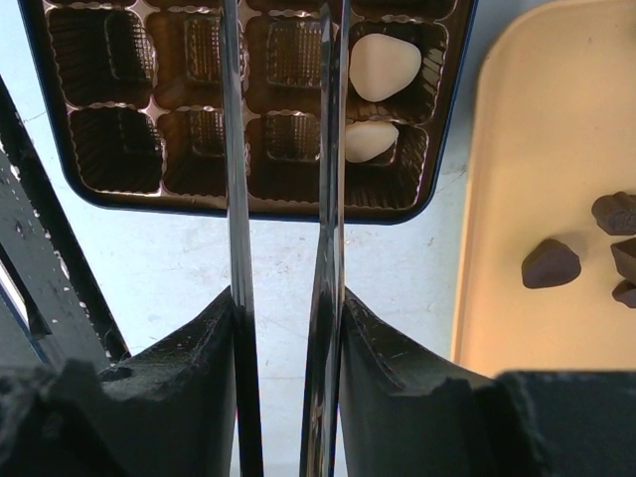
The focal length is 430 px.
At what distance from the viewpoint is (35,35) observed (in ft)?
0.569

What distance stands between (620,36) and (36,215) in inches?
14.12

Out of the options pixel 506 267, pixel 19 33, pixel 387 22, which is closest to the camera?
pixel 387 22

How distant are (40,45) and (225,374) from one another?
0.553ft

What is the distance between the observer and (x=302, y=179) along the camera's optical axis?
0.769 ft

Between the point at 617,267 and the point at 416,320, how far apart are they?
5.27 inches

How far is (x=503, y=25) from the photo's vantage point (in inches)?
8.74

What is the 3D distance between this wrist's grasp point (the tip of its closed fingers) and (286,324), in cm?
18.6

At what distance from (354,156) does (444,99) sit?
60 mm

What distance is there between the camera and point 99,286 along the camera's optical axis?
0.316m

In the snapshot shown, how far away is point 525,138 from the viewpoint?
25.0 centimetres

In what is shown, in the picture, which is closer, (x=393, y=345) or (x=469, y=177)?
(x=393, y=345)

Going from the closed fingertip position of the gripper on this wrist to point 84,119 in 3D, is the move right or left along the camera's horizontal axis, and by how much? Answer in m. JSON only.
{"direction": "left", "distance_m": 0.105}

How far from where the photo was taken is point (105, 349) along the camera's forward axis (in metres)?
0.345

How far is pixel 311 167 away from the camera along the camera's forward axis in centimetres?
24.5

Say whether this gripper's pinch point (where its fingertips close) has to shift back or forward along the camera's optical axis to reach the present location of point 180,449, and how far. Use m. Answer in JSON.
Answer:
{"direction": "back", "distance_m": 0.083}

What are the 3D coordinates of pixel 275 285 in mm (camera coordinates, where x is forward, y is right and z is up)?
(309, -31, -34)

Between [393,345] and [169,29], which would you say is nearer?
[393,345]

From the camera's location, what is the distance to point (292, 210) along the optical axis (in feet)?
0.714

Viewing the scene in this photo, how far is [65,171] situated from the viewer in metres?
0.202

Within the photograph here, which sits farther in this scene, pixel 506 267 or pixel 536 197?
pixel 506 267

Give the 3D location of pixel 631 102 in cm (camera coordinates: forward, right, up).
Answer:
(23.9, 16.7, 7.3)

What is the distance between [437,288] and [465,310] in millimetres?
28

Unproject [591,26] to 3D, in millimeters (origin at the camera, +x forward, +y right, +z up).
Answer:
(220, 135, 105)

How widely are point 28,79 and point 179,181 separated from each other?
0.373 feet

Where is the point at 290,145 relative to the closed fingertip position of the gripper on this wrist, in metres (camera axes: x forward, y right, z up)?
(0.098, -0.005, 0.072)

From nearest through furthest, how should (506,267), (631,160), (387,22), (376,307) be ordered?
(387,22) → (631,160) → (506,267) → (376,307)
